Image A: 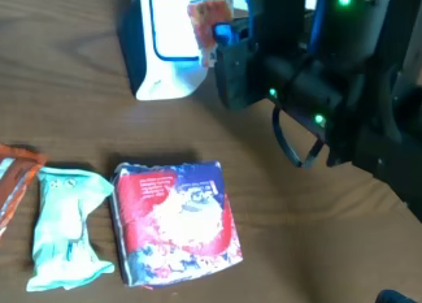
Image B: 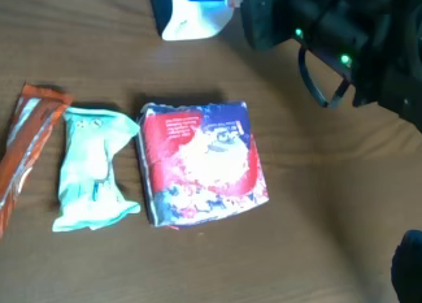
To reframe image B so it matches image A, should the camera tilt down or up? Up
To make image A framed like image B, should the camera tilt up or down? Down
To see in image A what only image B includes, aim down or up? Down
